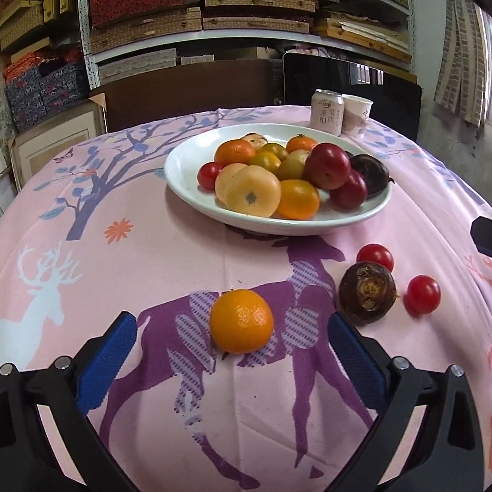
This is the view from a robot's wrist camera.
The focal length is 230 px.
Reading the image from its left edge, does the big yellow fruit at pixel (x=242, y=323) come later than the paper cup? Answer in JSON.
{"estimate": "no"}
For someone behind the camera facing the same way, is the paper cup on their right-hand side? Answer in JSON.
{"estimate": "yes"}
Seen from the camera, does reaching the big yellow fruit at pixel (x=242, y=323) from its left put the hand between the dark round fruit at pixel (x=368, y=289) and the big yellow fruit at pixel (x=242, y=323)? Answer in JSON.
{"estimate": "no"}
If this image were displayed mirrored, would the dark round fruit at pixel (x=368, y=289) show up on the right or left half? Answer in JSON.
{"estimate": "left"}
